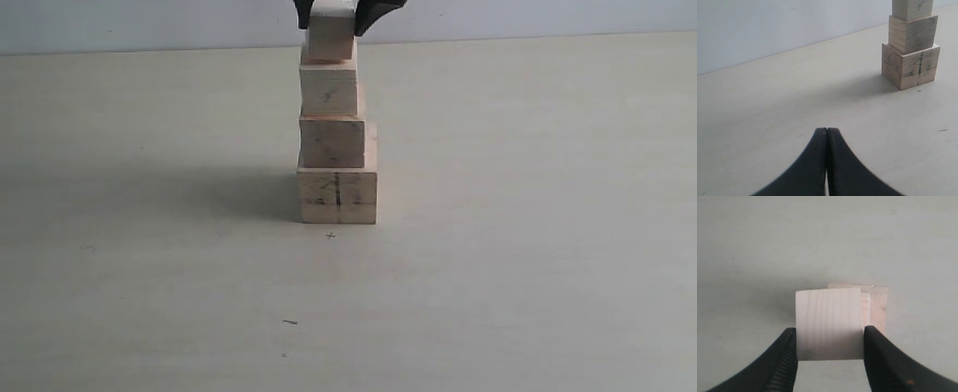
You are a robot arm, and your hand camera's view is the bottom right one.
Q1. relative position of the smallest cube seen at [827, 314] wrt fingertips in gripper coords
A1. Left: 1 mm; up: 18 mm; forward: 1 mm

